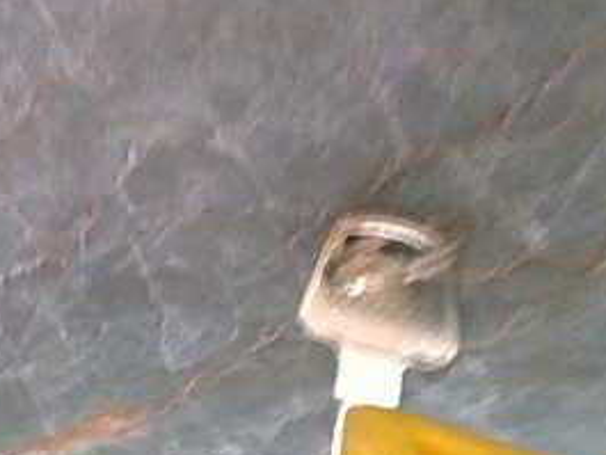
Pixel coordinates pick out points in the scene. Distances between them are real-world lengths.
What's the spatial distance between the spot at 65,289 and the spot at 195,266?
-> 26mm
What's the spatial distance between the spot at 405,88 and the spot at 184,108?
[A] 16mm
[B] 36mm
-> B
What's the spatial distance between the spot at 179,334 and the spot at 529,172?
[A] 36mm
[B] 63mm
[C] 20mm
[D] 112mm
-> B
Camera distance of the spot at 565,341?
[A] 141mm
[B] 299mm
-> A
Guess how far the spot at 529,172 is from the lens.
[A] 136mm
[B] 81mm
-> A
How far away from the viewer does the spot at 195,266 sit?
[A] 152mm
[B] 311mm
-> A
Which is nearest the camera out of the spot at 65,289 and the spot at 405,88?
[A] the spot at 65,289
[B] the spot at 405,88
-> B
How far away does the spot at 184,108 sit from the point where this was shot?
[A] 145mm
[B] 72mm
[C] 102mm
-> A
